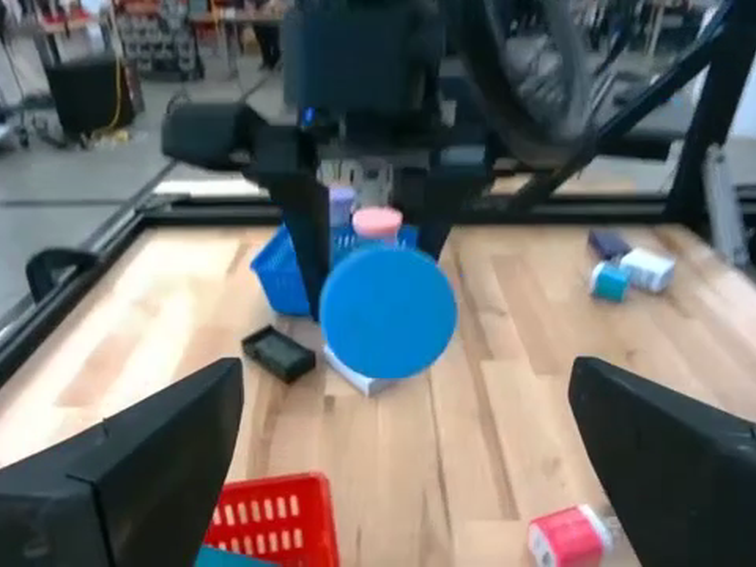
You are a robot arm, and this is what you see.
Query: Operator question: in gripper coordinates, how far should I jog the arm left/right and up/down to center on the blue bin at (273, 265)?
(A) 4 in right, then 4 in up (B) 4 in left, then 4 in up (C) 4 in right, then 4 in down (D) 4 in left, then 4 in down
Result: (D) 4 in left, then 4 in down
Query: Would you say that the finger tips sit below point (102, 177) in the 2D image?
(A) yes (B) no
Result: (A) yes
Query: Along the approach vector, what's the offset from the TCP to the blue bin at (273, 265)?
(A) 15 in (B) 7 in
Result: (A) 15 in
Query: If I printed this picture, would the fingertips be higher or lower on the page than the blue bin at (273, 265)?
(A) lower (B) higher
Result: (A) lower
